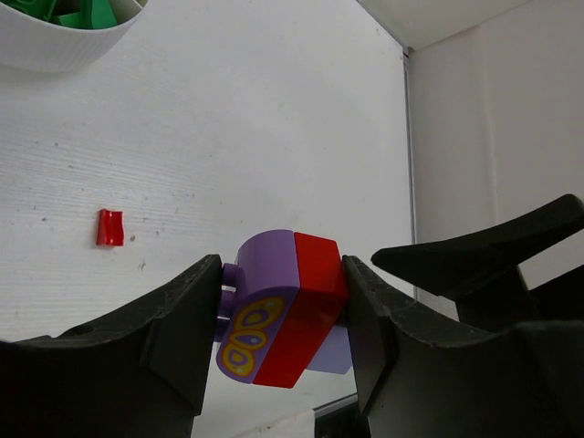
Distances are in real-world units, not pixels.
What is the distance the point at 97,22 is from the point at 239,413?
38.7 cm

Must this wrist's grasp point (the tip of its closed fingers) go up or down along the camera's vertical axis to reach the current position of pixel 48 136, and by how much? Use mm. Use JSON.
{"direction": "up", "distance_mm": 88}

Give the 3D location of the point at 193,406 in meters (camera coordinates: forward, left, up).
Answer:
(0.108, 0.031, -0.055)

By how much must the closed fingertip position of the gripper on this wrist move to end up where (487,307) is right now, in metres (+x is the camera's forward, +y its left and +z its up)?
(0.081, -0.131, -0.038)

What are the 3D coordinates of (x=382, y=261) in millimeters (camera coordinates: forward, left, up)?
(232, -57, -24)

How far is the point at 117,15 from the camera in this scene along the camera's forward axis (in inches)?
10.07

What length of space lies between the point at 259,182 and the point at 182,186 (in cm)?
10.9

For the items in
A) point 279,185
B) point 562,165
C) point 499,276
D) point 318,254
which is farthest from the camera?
point 562,165

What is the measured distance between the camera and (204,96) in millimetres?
401

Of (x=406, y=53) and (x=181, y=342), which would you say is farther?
(x=406, y=53)

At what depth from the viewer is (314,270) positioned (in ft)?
0.42

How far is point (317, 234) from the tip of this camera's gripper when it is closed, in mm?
372

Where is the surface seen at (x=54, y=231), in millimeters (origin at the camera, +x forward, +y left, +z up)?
(283, 193, -6)

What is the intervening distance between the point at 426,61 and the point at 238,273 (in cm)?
90.9

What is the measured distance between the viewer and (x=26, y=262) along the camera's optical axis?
0.27m

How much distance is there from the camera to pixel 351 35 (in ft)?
2.13

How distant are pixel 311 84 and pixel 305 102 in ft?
0.13

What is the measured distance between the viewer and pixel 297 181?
1.638ft

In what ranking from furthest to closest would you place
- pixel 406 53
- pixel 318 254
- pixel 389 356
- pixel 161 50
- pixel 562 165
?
pixel 406 53 > pixel 562 165 > pixel 161 50 > pixel 318 254 > pixel 389 356

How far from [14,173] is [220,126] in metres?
0.21

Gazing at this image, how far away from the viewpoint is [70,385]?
0.05 metres

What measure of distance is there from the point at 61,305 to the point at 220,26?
0.35m

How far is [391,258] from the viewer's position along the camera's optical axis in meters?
0.23

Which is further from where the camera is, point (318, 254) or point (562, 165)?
point (562, 165)

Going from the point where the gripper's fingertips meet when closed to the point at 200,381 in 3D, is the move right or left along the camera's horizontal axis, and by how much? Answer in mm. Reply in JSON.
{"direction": "left", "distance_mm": 25}

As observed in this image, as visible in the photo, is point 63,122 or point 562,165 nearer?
point 63,122

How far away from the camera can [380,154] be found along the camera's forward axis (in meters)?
0.68
